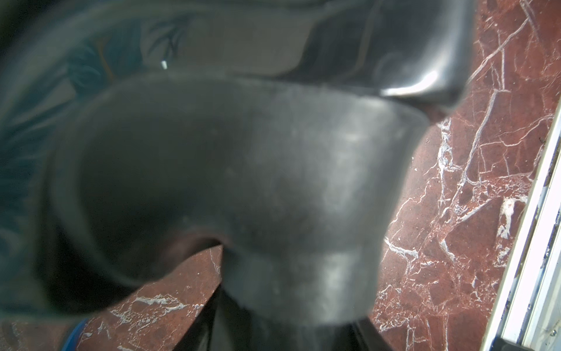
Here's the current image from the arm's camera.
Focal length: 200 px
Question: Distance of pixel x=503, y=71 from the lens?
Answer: 0.269 m

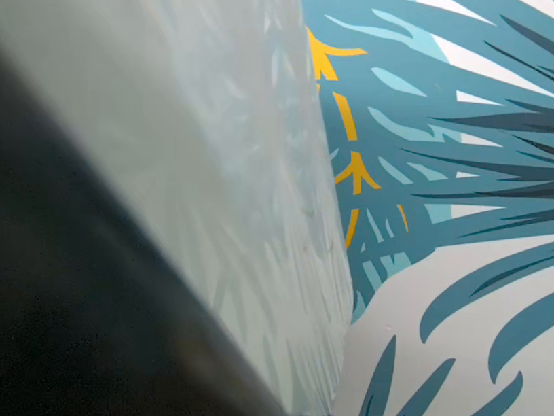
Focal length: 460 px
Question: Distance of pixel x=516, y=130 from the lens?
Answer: 0.352 m

